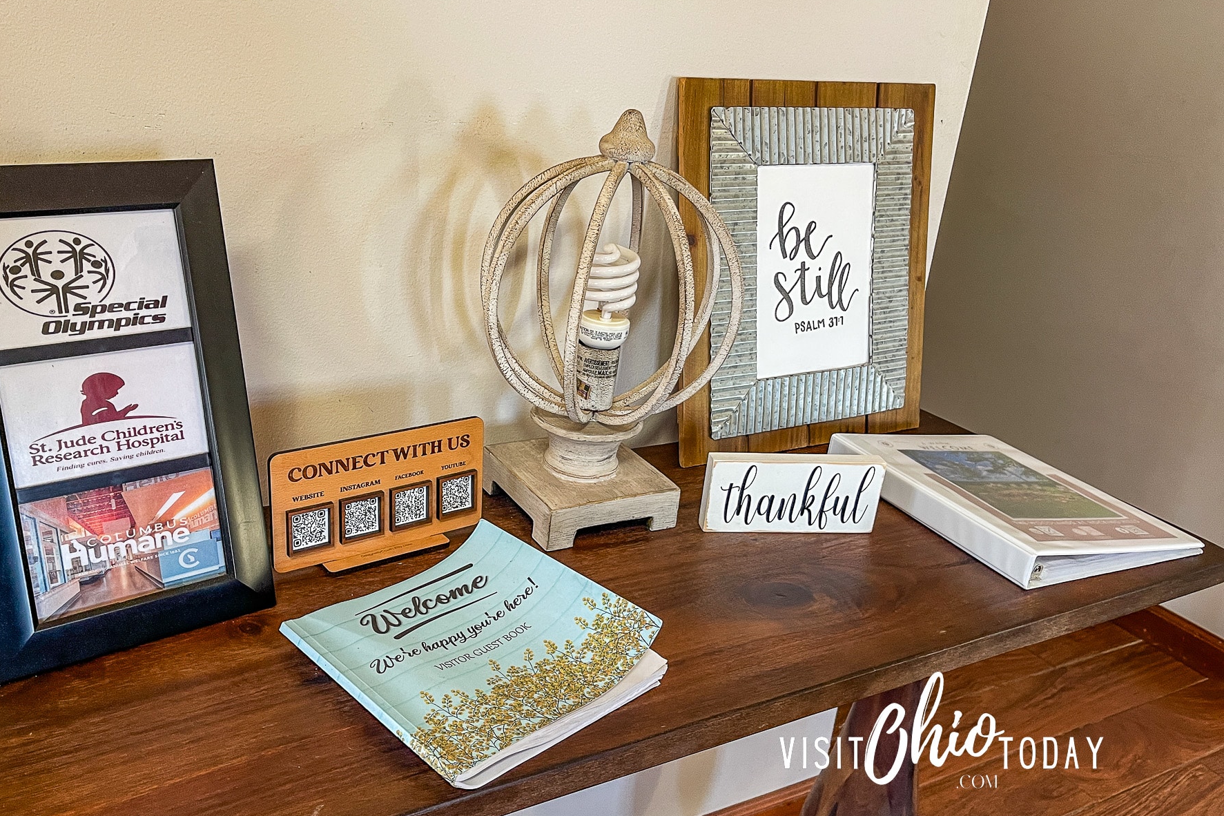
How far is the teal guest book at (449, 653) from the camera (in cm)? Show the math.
Opposite edges: (281, 626), (663, 672)
Actual size ≈ 29.2 cm
Size in pixels = √((663 − 281)² + (672 − 626)²) = 385 px
Focal length ≈ 930 px
Depth = focal length × actual size / size in pixels = 930 × 29.2 / 385 = 70.5 cm
